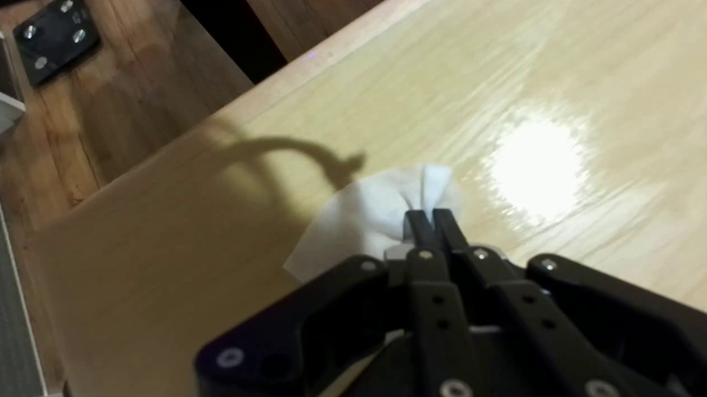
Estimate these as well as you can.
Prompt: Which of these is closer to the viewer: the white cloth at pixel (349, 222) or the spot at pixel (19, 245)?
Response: The white cloth at pixel (349, 222)

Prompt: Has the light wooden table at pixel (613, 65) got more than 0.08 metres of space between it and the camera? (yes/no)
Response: Yes

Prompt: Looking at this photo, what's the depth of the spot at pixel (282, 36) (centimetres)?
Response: 118.8 centimetres

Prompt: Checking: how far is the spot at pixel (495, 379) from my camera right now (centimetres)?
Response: 8.1 centimetres

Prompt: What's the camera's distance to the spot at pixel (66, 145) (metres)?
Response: 1.269 metres

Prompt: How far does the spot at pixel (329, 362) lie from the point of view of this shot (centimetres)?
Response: 11.1 centimetres

